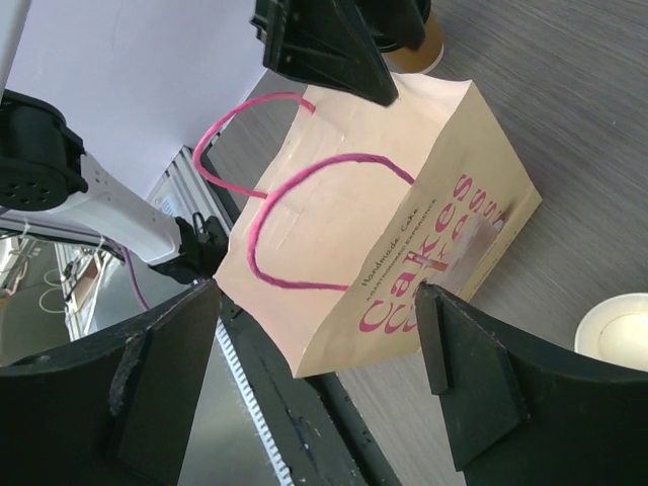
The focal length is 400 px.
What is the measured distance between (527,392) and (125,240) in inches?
21.36

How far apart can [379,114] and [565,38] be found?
33.2 centimetres

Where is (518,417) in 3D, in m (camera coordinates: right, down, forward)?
(0.037, 0.033, 0.074)

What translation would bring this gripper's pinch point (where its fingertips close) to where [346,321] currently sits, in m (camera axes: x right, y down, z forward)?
(0.017, 0.034, 0.110)

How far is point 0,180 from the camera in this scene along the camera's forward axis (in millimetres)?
345

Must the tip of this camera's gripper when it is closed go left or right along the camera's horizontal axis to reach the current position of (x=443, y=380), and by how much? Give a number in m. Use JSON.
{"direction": "right", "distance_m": 0.039}

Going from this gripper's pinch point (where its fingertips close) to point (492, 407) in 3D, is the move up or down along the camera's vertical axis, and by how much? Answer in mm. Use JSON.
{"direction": "down", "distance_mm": 18}

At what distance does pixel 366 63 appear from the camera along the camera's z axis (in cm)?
23.7

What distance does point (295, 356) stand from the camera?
254 mm

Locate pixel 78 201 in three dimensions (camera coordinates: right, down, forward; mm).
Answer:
(-269, -44, 428)

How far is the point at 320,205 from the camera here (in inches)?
11.68

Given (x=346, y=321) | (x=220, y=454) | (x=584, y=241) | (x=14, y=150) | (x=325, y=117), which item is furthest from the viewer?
(x=220, y=454)

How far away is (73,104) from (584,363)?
0.827 m

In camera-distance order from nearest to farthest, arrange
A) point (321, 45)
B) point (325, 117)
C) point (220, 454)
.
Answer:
1. point (321, 45)
2. point (325, 117)
3. point (220, 454)

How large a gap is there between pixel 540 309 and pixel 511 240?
7.8 centimetres

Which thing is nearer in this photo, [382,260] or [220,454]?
[382,260]

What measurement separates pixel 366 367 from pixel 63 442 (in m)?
0.481

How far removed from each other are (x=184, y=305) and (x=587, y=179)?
0.439 metres

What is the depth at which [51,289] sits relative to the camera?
3.696ft

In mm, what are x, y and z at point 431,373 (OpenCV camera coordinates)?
(36, 44, 135)

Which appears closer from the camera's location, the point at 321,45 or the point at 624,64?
the point at 321,45

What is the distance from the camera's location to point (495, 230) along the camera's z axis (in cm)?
36.6

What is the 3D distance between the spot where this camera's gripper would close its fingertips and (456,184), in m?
0.148

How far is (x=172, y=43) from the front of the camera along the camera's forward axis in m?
0.692

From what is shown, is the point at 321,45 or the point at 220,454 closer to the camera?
the point at 321,45

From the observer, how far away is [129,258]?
0.870 metres

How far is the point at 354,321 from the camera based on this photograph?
0.264 metres
